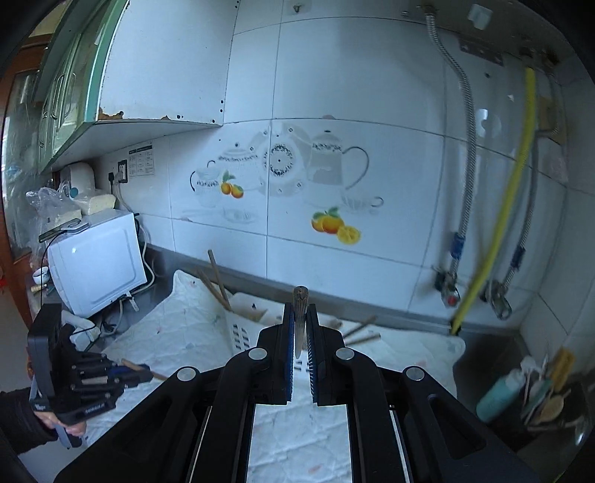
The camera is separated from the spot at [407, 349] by 42.6cm.
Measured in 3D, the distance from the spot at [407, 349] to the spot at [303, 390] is 24.0cm.
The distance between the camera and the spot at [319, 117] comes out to 37.0cm.
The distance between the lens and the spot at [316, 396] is 6.6cm.
